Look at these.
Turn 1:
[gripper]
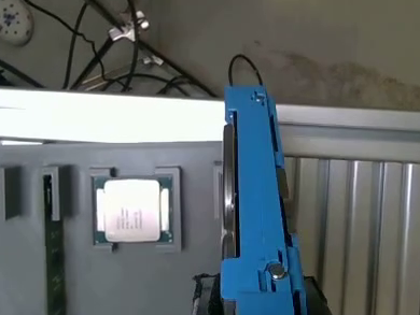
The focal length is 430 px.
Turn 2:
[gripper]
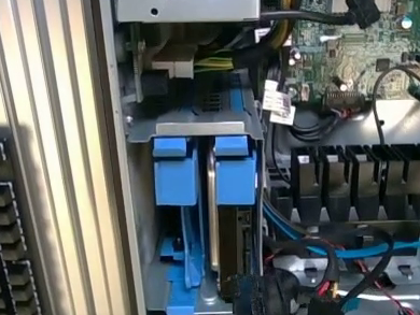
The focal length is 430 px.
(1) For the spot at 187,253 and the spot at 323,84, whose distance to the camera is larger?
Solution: The spot at 323,84.
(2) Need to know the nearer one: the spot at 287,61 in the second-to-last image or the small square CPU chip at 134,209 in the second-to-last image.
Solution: The small square CPU chip at 134,209 in the second-to-last image.
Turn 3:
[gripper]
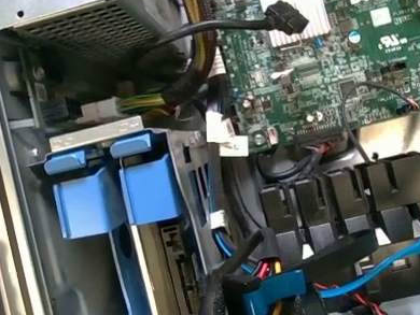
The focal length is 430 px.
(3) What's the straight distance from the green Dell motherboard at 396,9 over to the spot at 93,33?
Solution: 22.0 centimeters.
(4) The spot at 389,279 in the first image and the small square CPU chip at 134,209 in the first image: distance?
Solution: 19.1 centimeters.
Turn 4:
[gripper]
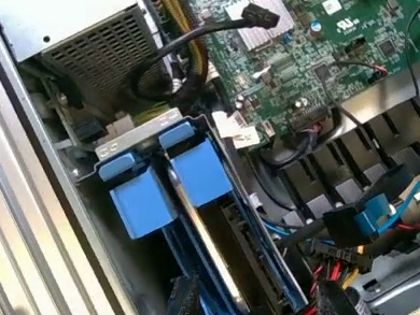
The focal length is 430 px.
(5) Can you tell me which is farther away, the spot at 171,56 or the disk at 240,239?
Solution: The spot at 171,56.
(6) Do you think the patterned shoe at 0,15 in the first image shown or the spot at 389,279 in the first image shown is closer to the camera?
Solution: The spot at 389,279 in the first image shown.
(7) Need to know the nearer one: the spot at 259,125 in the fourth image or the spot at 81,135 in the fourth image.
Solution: The spot at 81,135 in the fourth image.
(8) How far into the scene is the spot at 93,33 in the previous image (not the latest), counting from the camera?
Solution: 21.7 centimeters.
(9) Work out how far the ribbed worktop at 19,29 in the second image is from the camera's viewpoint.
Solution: 35.3 centimeters.
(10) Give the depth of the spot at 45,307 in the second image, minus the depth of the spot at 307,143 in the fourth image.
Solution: 12.5 centimeters.
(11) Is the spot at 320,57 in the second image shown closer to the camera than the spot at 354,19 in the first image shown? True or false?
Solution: True.
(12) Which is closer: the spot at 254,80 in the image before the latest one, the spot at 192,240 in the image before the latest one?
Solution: The spot at 192,240 in the image before the latest one.
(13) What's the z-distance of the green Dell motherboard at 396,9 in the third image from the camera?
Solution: 30.1 centimeters.
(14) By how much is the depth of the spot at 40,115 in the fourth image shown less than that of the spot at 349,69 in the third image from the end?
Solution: 12.1 centimeters.
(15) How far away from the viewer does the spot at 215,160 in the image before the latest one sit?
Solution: 25.9 centimeters.
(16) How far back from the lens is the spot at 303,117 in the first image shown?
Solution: 30.5 centimeters.
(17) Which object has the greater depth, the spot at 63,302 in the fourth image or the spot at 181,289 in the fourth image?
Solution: The spot at 63,302 in the fourth image.
